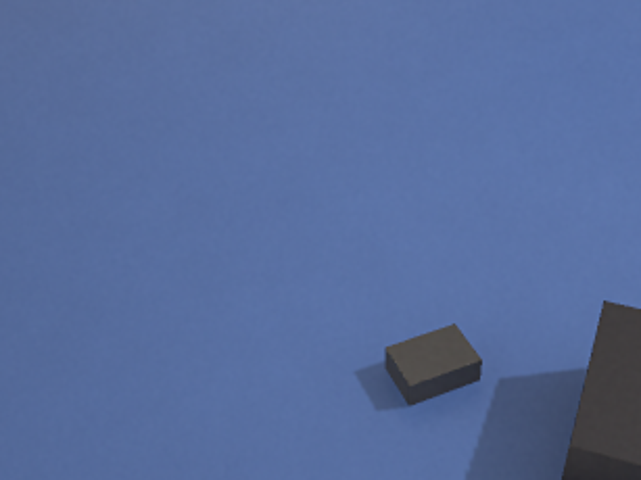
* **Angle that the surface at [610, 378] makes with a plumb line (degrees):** 90
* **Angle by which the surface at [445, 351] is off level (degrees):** 0
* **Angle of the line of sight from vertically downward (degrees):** 51
